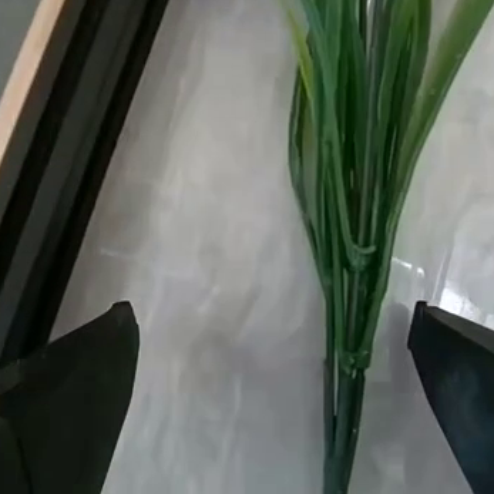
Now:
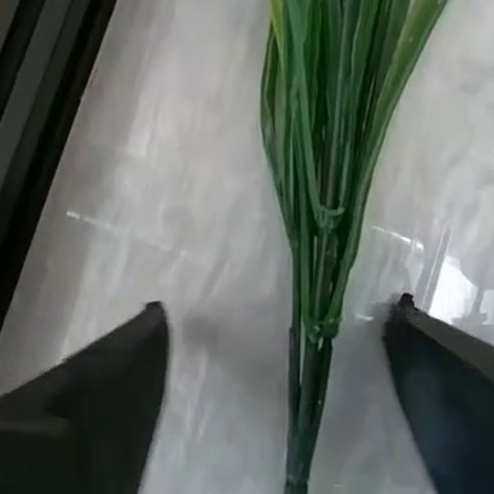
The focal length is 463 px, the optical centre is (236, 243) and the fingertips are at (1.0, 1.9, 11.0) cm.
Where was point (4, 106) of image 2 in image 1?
[51, 151]
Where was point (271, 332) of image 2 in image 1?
[303, 359]
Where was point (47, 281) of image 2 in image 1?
[84, 313]
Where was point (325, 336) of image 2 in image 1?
[358, 367]
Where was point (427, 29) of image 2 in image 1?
[448, 81]
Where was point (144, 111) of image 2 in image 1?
[177, 156]
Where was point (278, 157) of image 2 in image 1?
[309, 199]
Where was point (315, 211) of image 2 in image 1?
[347, 249]
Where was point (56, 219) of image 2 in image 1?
[92, 261]
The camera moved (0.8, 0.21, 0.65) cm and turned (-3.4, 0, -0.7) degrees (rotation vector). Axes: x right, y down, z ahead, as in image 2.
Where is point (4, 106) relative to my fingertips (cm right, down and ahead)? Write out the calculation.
Match in image 1: (51, 151)
Lens distortion: small
Without the rotation = (51, 151) rotated by (3.4, 0, 0.7) degrees = (50, 120)
Shift in x = 50 - 4 = 46 px
Pixels from centre = 50 - 236 = -186 px
Depth = (focal length * move right - pixels from centre * move ahead) / shift = (463 * 0.8 - (-186) * 0.65) / 46 = (370.4 - (-120.9)) / 46 = 491.3 / 46 = 10.7 cm
Right of the camera = (x - centre x) * depth / focal length = (4 - 236) * 10.7 / 463 = -5.4 cm
Down from the camera = (y - centre y) * depth / focal length = (106 - 243) * 10.7 / 463 = -3.2 cm
From the fingertips = (right, down, depth) - fingertips = (-5.4, -3.2, 10.7) - (1.0, 1.9, 11.0) = (-6.4, -5.1, -0.3) cm
Between the fingers? no
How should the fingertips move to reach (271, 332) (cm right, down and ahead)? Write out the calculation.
Match in image 1: (303, 359)
Lens distortion: small
Without the rotation = (303, 359) rotated by (3.4, 0, 0.7) degrees = (301, 331)
Shift in x = 301 - 271 = 30 px
Pixels from centre = 301 - 236 = 65 px
Depth = (focal length * move right - pixels from centre * move ahead) / shift = (463 * 0.8 - 65 * 0.65) / 30 = (370.4 - 42.25) / 30 = 328.15 / 30 = 10.9 cm
Right of the camera = (x - centre x) * depth / focal length = (271 - 236) * 10.9 / 463 = 0.8 cm
Down from the camera = (y - centre y) * depth / focal length = (332 - 243) * 10.9 / 463 = 2.1 cm
From the fingertips = (right, down, depth) - fingertips = (0.8, 2.1, 10.9) - (1.0, 1.9, 11.0) = (-0.2, 0.2, -0.1) cm
Between the fingers? yes
